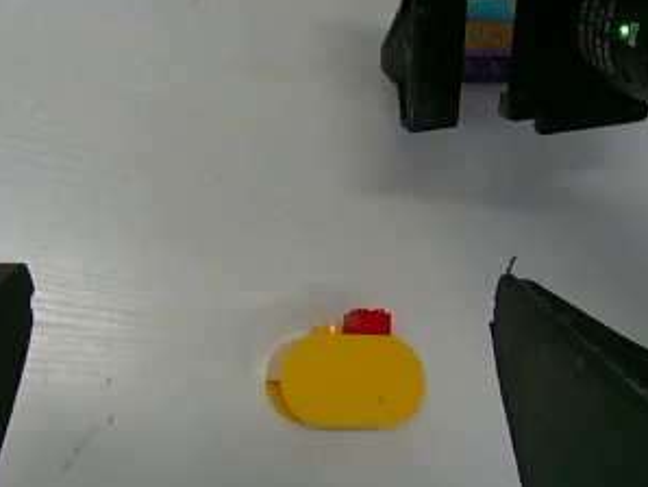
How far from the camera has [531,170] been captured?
1.438 feet

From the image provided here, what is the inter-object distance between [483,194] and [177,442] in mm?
189

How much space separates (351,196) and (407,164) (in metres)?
0.034

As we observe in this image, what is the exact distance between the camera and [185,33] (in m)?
0.398

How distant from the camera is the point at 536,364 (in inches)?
4.94

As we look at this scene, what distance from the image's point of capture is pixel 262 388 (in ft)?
1.257

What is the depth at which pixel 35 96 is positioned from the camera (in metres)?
0.374

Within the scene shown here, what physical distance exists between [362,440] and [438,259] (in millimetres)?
93

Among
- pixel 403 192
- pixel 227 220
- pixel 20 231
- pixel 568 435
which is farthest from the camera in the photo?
pixel 403 192

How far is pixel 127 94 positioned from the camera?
0.385 metres

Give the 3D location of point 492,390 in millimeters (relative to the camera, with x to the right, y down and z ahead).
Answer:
(80, 69, 414)

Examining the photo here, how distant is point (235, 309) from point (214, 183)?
5.8 centimetres

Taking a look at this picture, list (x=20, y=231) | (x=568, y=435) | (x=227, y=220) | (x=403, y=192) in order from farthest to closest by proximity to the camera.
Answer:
(x=403, y=192) → (x=227, y=220) → (x=20, y=231) → (x=568, y=435)

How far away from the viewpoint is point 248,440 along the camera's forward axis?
1.240 feet

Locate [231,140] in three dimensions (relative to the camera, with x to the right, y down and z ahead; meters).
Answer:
(-0.043, -0.048, 0.396)

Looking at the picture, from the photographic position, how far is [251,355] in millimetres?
384

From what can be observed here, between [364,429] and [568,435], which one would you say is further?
[364,429]

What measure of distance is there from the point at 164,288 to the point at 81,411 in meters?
0.063

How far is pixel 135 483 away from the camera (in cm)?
36.2

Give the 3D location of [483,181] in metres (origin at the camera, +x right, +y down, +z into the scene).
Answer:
(0.079, -0.031, 0.430)

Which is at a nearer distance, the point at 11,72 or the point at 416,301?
the point at 11,72

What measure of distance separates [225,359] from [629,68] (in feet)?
0.685

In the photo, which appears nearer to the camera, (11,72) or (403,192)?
(11,72)
